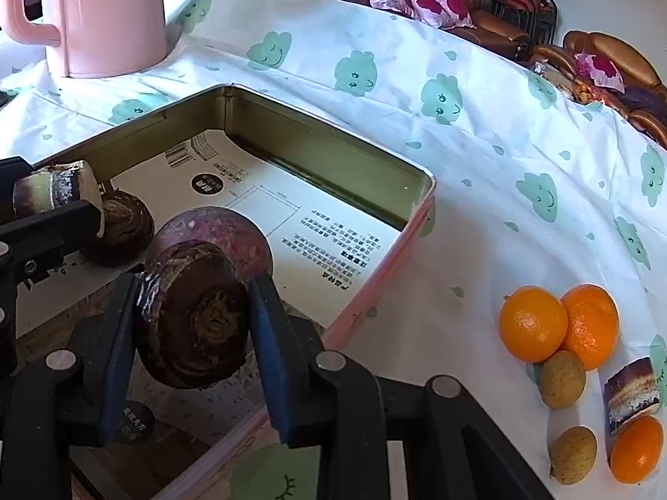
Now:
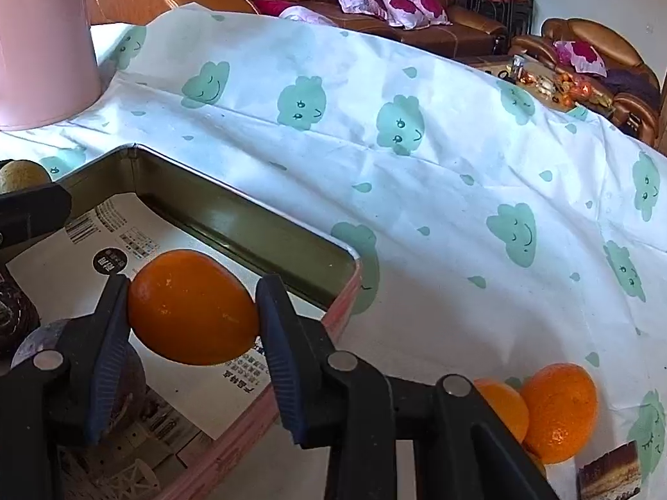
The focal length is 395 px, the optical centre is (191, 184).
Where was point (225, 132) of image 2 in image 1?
[292, 91]
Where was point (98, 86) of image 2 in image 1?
[166, 46]
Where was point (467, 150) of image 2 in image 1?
[498, 126]
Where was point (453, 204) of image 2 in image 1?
[488, 166]
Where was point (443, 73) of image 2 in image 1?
[479, 59]
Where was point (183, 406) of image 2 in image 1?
[291, 299]
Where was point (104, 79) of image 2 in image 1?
[171, 41]
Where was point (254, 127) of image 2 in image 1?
[315, 90]
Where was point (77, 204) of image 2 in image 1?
[179, 132]
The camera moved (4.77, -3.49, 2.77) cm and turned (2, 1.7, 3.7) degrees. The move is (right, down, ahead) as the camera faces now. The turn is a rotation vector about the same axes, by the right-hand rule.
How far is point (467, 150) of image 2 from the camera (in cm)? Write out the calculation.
Same point in image 1: (498, 126)
Lens distortion: too large to triangulate
Depth by eye ≈ 27.5 cm
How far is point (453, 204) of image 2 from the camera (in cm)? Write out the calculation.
Same point in image 1: (488, 166)
Lens distortion: too large to triangulate
Depth by eye ≈ 23.6 cm
